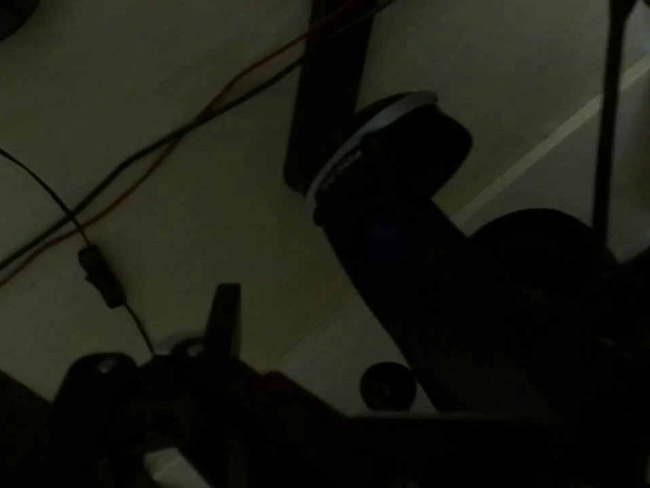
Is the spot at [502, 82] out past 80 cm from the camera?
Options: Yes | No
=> No
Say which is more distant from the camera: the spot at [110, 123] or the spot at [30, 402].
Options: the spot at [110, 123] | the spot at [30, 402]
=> the spot at [30, 402]
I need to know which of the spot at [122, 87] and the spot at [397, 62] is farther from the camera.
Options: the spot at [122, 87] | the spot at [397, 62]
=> the spot at [397, 62]
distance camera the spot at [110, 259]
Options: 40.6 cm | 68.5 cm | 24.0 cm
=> 40.6 cm
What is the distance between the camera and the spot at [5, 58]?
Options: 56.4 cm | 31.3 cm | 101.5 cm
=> 31.3 cm
